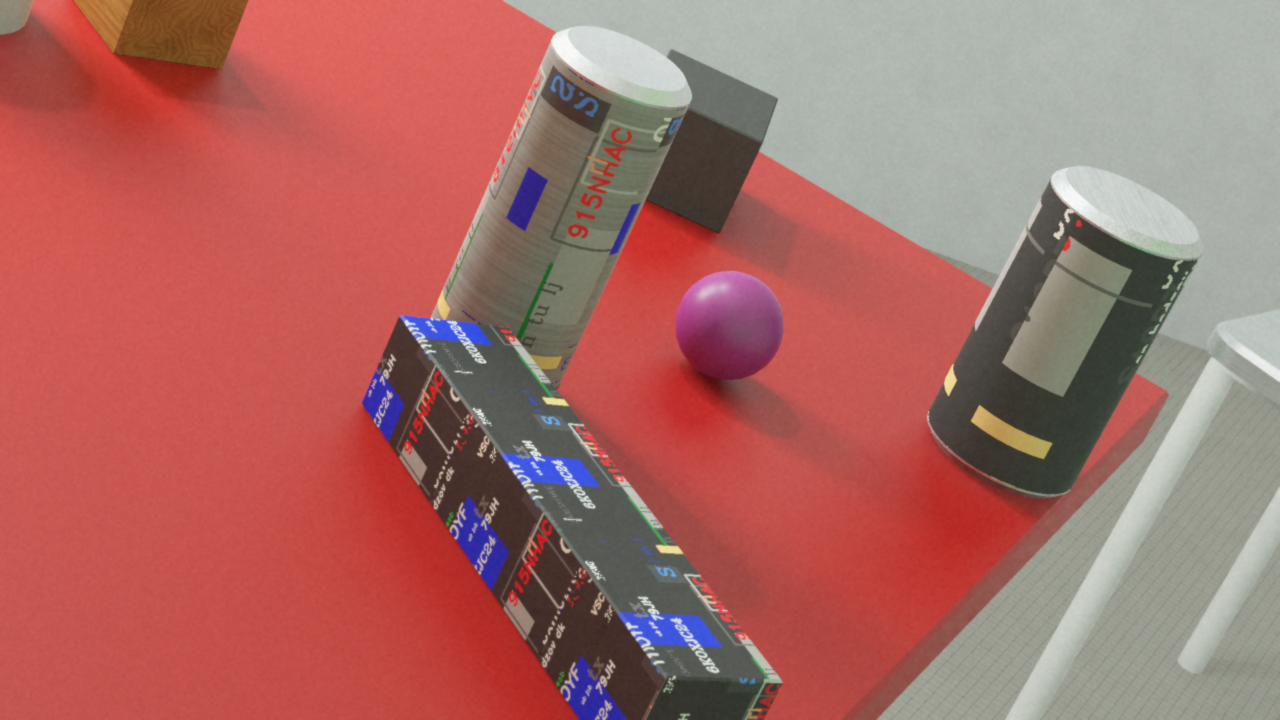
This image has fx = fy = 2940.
- Compute the depth of the box located at (711, 145) in camera coordinates.
- 127.8 cm.
- depth from camera for the can located at (1063, 332)
- 114.7 cm.
- Please estimate how far the ball located at (729, 325) lies from the can located at (1063, 332).
- 13.1 cm.
- Please report the distance between the lens and the ball located at (729, 325).
- 113.4 cm.
- If I drew a straight line from the box located at (711, 145) to pixel (1043, 287), how long would it be?
- 19.3 cm.
